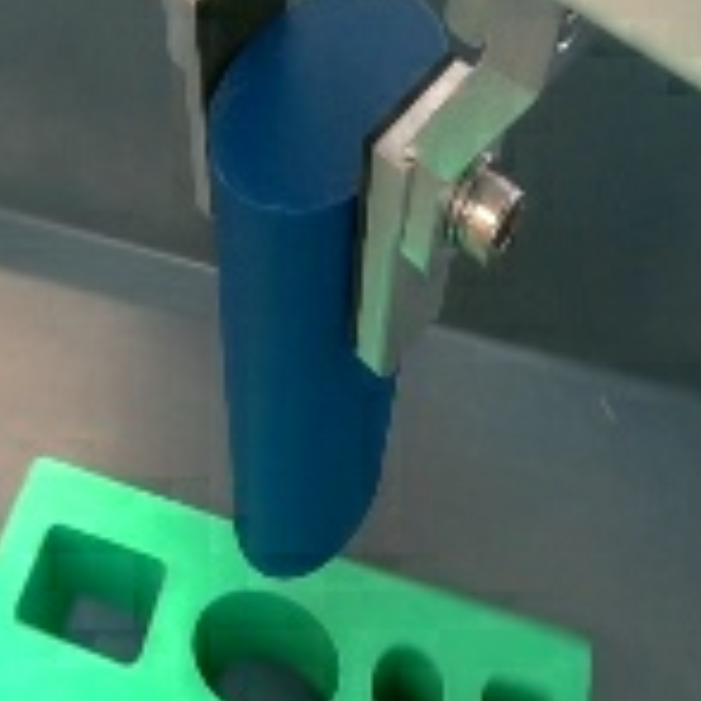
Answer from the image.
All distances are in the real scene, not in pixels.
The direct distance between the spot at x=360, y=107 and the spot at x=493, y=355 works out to 0.299 meters.
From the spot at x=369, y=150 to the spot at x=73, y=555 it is 0.239 meters.
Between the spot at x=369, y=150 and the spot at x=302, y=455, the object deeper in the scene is the spot at x=302, y=455.
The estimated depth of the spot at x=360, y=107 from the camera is 0.129 meters.
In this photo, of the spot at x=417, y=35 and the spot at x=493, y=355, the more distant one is the spot at x=493, y=355.
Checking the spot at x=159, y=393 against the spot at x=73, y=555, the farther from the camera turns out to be the spot at x=159, y=393.
